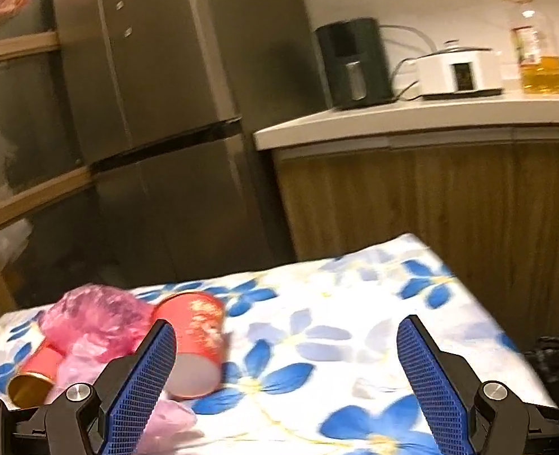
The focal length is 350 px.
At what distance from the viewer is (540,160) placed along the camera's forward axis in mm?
577

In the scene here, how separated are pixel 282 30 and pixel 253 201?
617 millimetres

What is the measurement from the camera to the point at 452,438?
6.6 cm

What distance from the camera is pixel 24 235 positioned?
3.303ft

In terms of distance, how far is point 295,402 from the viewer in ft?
0.751

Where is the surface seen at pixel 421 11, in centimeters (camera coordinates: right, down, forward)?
(51.0, -78.6, 98.6)

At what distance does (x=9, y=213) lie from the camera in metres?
0.916

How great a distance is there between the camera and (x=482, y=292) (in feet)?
2.500

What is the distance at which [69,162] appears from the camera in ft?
3.904

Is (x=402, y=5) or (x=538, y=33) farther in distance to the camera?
(x=402, y=5)

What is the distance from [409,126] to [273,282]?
1.587ft

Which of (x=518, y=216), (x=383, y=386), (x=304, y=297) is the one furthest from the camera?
(x=518, y=216)

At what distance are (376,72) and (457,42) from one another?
0.287 meters

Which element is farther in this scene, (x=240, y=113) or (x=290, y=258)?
(x=290, y=258)

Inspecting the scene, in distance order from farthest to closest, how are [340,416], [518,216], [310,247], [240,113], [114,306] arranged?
[310,247] → [240,113] → [518,216] → [114,306] → [340,416]

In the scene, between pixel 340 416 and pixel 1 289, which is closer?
pixel 340 416

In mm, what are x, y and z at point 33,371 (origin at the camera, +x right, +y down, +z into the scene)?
(-222, 127, 229)

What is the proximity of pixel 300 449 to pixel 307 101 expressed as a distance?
1125mm

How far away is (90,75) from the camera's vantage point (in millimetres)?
941

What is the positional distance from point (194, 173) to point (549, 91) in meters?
1.068

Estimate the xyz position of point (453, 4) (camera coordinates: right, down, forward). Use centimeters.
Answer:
(61.5, -80.2, 91.7)

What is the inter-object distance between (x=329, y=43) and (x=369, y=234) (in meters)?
0.629

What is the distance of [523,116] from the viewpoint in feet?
1.822
